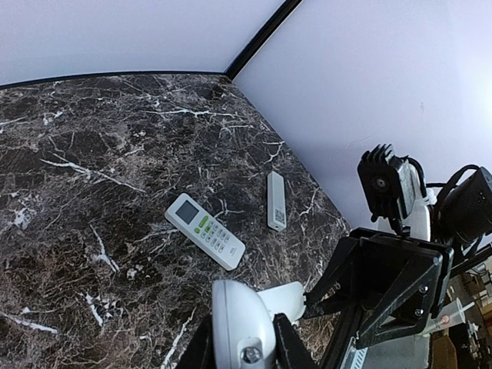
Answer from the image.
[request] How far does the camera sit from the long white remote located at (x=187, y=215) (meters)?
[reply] The camera is 0.395 meters from the long white remote located at (x=187, y=215).
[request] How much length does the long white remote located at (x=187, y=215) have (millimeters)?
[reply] I'd guess 136 millimeters.
